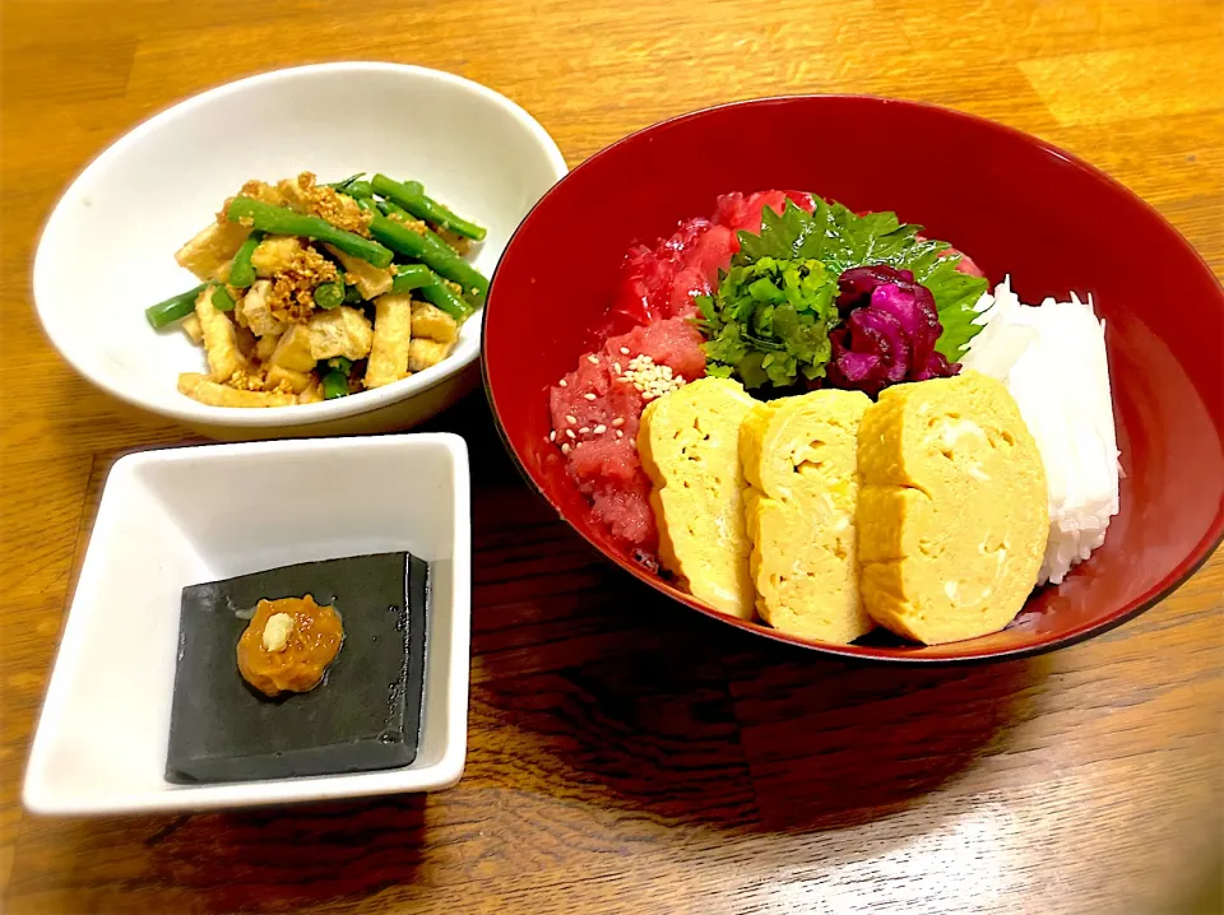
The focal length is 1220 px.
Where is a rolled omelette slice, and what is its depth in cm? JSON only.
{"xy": [947, 507], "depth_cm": 25.7}
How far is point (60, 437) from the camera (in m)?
0.337
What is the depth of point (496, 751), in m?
0.280
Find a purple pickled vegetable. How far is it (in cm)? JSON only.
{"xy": [885, 331], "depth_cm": 29.4}
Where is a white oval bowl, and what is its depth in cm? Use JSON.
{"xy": [274, 143], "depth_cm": 37.5}
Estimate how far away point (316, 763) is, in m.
0.253
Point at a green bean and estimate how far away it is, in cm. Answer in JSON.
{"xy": [306, 228], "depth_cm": 32.7}
